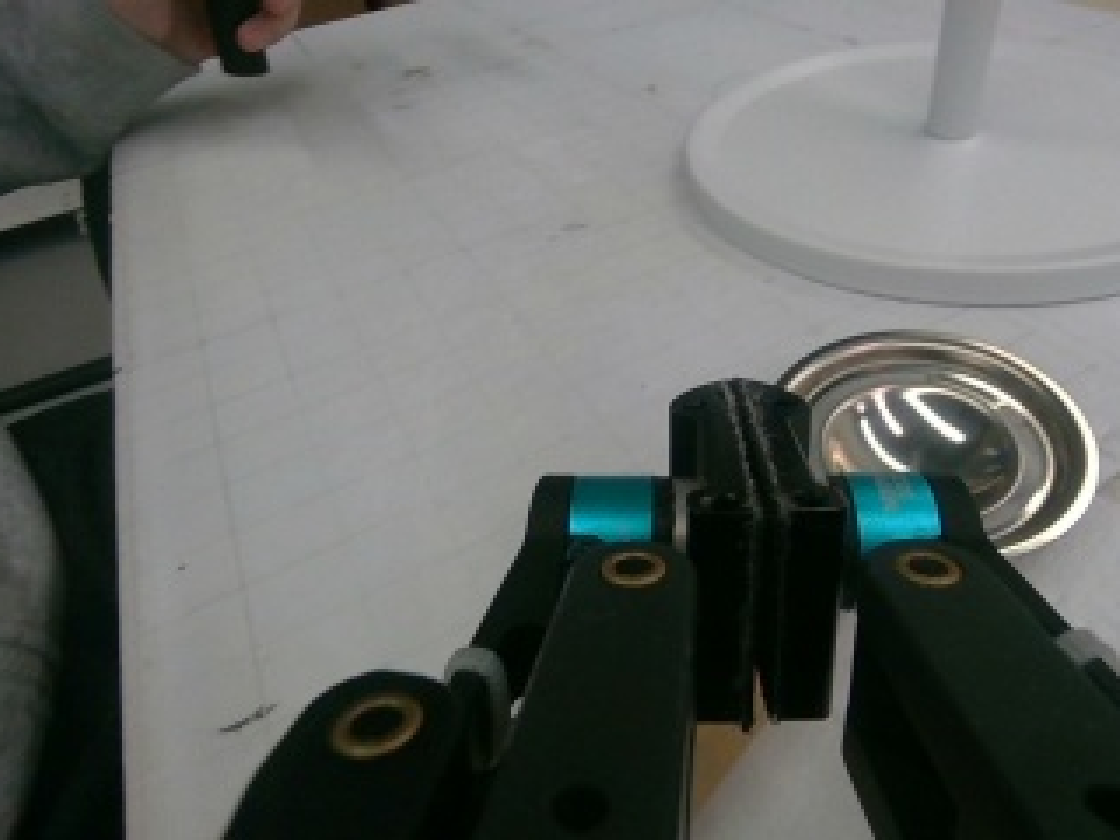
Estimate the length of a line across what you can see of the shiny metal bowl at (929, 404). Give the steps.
True size ~ 7.3 cm
Opposite edges: (798, 363), (1094, 491)
Size in the image = sqrt((1094 - 798)**2 + (491 - 363)**2) = 322 px
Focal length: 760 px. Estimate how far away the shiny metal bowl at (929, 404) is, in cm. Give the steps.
Distance = focal length * true size / size in the image = 760 * 7.3 / 322 = 17.2 cm
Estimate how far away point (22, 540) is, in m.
0.25
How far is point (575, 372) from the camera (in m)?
0.22
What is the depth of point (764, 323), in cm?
23.0
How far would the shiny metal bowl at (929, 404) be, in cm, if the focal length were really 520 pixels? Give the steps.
Distance = focal length * true size / size in the image = 520 * 7.3 / 322 = 11.8 cm
